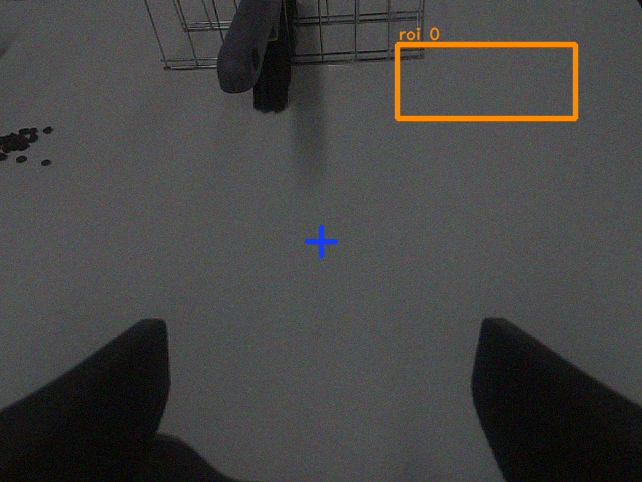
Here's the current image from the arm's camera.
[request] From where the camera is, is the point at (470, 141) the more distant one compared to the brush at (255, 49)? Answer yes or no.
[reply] yes
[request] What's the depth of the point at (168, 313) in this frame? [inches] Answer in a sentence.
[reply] Measured from the camera, the point at (168, 313) is 15.1 inches away.
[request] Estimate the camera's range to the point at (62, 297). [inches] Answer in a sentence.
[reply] Along the camera's viewing axis, the point at (62, 297) is 15.8 inches out.
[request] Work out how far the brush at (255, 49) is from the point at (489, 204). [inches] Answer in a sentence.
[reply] Taking depth into account, the brush at (255, 49) and the point at (489, 204) are 8.9 inches apart.
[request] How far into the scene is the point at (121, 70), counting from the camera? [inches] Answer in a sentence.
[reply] Seen from the camera, the point at (121, 70) lies at a depth of 23.1 inches.
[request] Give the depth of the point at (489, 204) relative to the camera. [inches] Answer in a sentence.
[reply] The point at (489, 204) has a depth from the camera of 16.7 inches.
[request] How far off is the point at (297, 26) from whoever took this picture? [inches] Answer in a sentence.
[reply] From where the picture was taken, the point at (297, 26) is about 24.3 inches away.
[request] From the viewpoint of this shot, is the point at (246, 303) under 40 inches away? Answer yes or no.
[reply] yes
